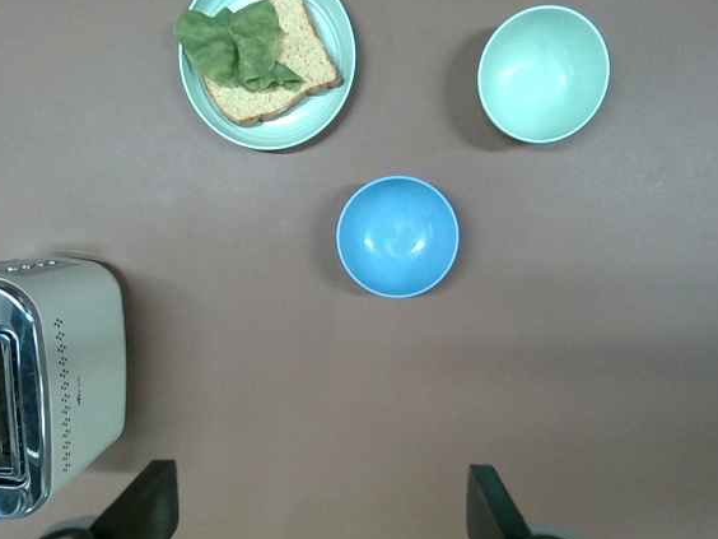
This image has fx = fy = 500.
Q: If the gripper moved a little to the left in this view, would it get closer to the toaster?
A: yes
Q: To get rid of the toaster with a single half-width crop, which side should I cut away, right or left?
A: left
